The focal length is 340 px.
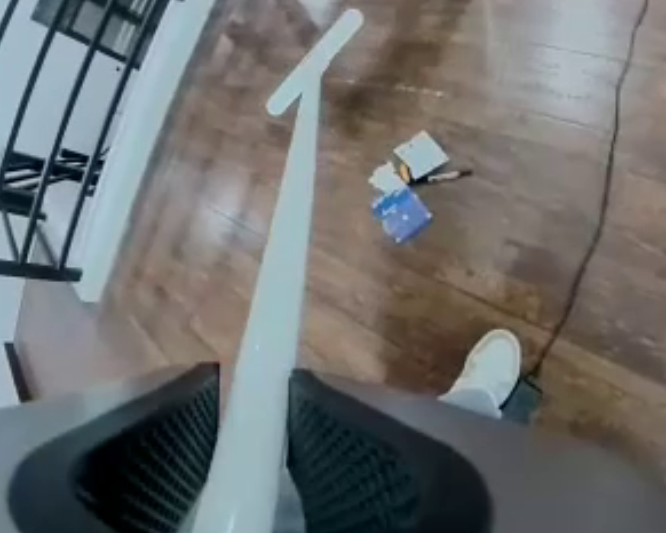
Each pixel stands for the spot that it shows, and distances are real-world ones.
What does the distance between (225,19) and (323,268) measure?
1.14 meters

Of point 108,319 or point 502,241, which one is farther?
point 108,319

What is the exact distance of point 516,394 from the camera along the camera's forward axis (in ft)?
2.13

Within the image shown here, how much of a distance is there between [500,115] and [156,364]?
1.33 meters

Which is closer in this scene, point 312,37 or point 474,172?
point 474,172

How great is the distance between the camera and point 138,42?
1.10 meters

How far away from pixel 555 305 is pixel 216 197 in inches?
38.74

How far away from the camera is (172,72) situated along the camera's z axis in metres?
1.24

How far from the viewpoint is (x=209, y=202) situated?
1.11m

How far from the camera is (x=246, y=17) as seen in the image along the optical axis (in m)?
1.10

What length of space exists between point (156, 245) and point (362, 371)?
3.038ft

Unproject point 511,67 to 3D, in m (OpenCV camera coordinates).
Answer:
(0.423, -0.425, 0.681)

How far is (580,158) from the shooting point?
2.048 ft

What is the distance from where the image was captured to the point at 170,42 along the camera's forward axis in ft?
3.88

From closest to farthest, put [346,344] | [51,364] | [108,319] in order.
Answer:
[346,344]
[108,319]
[51,364]

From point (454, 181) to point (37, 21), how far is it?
6673 millimetres

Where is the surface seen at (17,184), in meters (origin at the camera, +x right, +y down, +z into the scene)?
(-2.634, -0.598, 2.098)

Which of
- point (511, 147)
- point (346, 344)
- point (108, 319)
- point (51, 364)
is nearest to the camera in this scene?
point (511, 147)

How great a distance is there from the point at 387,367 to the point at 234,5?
143.8cm

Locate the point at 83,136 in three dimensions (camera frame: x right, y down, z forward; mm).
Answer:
(-3912, -1973, 4273)

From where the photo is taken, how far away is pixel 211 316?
1072 mm

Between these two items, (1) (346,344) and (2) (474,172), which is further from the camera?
(1) (346,344)

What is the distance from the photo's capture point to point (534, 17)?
2.119 feet
